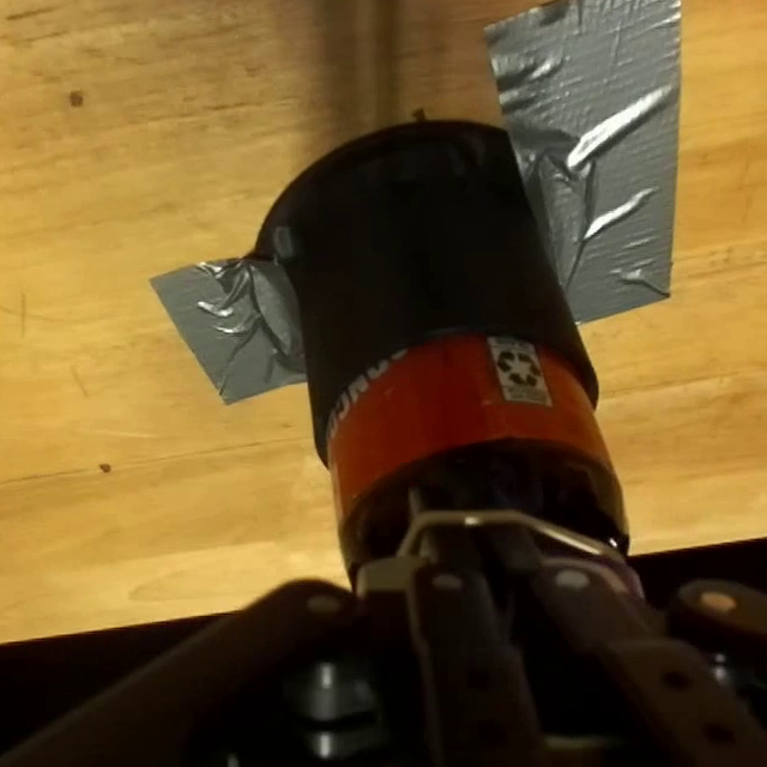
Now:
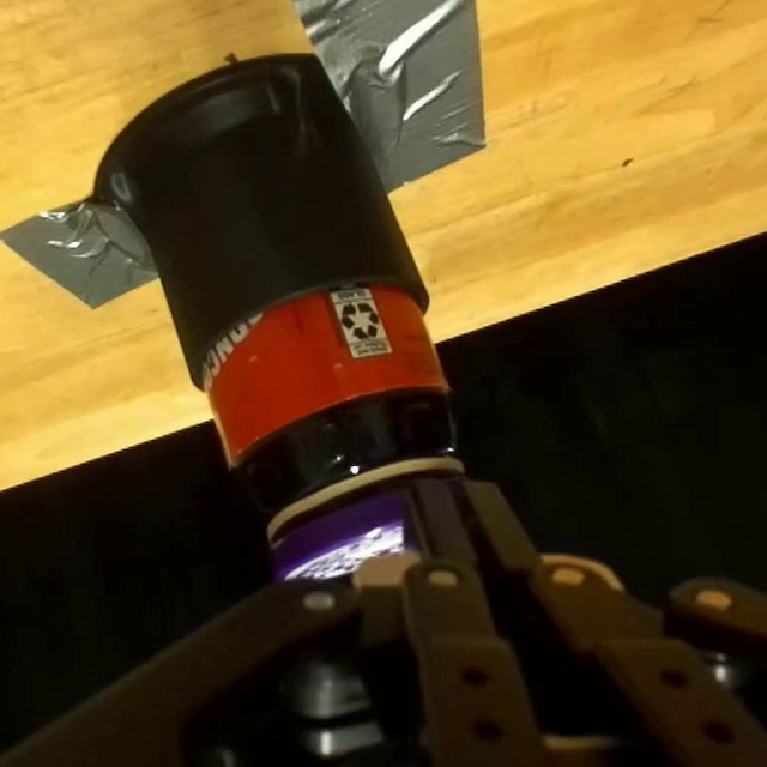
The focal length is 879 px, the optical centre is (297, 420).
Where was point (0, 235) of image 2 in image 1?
[154, 281]
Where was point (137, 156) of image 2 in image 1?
[305, 206]
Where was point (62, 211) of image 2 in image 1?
[220, 265]
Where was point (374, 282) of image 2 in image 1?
[539, 338]
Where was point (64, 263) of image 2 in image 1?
[208, 334]
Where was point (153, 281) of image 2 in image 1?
[293, 382]
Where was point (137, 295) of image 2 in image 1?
[273, 399]
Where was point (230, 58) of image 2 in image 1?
[418, 114]
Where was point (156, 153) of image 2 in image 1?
[325, 204]
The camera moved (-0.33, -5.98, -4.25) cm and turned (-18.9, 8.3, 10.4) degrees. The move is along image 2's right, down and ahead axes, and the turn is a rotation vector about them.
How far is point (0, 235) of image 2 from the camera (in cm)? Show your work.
Match in image 1: (154, 281)
Lens distortion: small
Corrected for the turn = (154, 281) rotated by (18.9, -8.3, -10.4) degrees = (-62, -9)
Disparity in y = -9 − 235 = -244 px
Pixels from centre = -9 − 420 = -429 px
Depth = (focal length × move down − pixels from centre × move ahead) / disparity = (879 × (-5.98) − (-429) × (-4.25)) / (-244) = (-5256.42 − 1823.25) / (-244) = -7079.67 / (-244) = 29.0 cm
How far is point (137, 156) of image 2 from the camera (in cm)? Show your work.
Match in image 1: (305, 206)
Lens distortion: small
Corrected for the turn = (305, 206) rotated by (18.9, -8.3, -10.4) degrees = (93, -131)
Disparity in y = -131 − 156 = -287 px
Pixels from centre = -131 − 420 = -551 px
Depth = (focal length × move down − pixels from centre × move ahead) / disparity = (879 × (-5.98) − (-551) × (-4.25)) / (-287) = (-5256.42 − 2341.75) / (-287) = -7598.17 / (-287) = 26.5 cm
